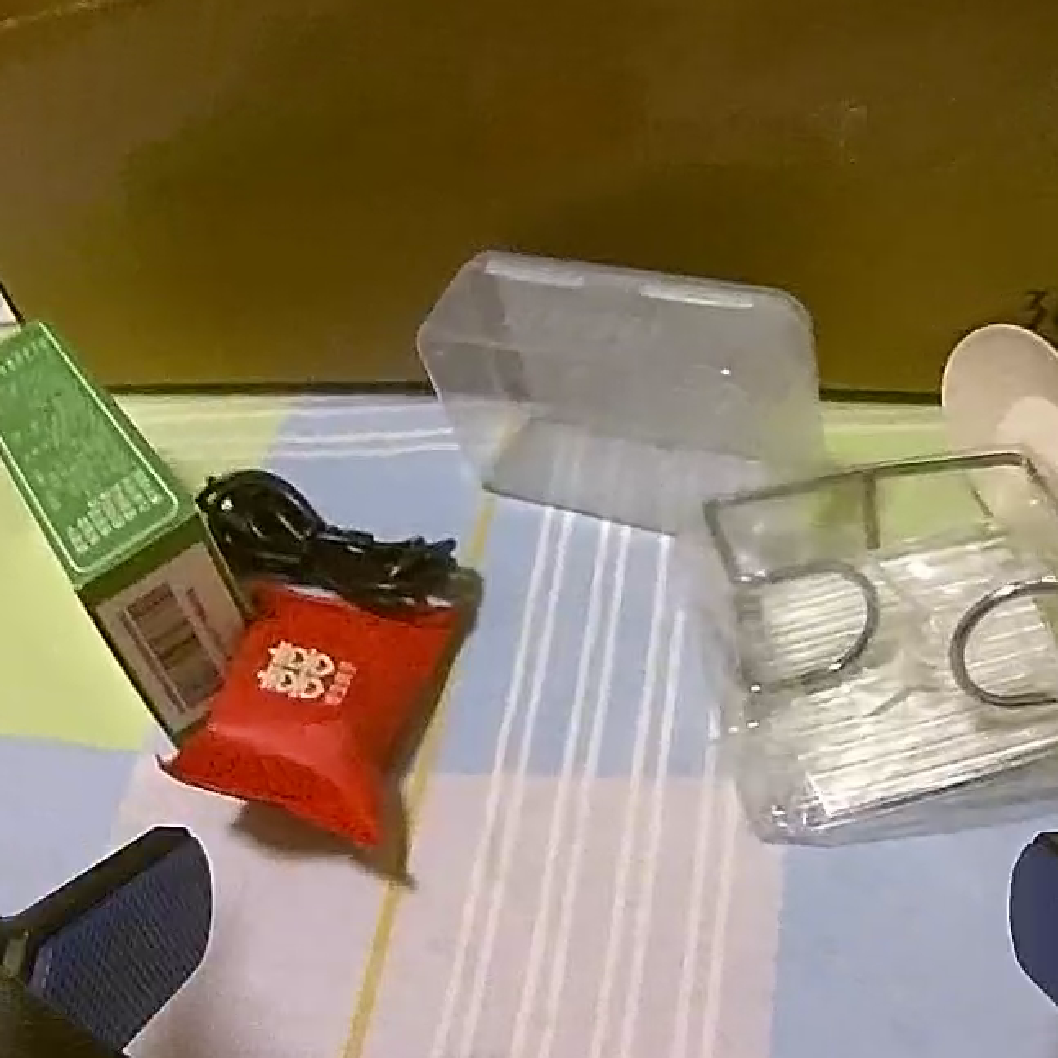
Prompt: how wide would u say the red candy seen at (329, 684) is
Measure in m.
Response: Approximately 0.041 m.

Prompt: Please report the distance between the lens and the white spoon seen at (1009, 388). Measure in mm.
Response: Approximately 268 mm.

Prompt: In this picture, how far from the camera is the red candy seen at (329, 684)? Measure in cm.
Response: The red candy seen at (329, 684) sits about 24.2 cm away.

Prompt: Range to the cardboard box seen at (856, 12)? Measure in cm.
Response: 22.1 cm, roughly.

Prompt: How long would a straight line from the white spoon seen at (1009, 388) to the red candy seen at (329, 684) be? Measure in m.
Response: Looks like 0.163 m.

